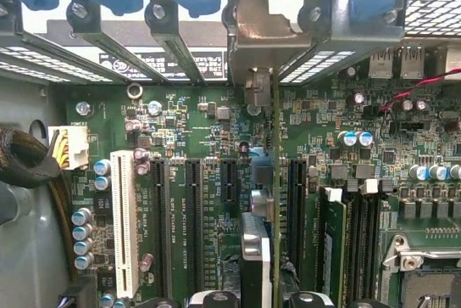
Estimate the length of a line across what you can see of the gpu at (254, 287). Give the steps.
Actual size ≈ 1.2 cm
Edge pixels: (241, 287), (271, 287)
Size in pixels = 271 - 241 = 30 px
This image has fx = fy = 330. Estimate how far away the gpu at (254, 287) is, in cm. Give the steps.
Depth = focal length · actual size / size in pixels = 330 · 1.2 / 30 = 13.2 cm
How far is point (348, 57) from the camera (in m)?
0.113
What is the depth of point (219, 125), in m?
0.199
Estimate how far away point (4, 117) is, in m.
0.153
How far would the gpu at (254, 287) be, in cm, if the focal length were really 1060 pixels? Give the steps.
Depth = focal length · actual size / size in pixels = 1060 · 1.2 / 30 = 42.4 cm
